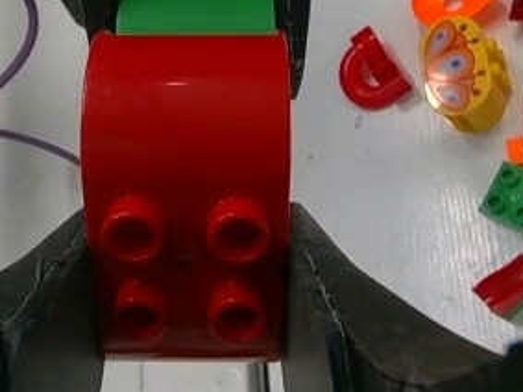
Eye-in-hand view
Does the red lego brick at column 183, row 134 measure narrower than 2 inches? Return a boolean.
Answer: True
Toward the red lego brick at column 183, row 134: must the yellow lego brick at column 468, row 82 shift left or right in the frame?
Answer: Left
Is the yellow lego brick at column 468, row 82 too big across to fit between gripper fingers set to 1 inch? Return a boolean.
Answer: True
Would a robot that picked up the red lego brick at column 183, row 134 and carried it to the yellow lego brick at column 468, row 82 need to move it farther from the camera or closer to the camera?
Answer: Farther
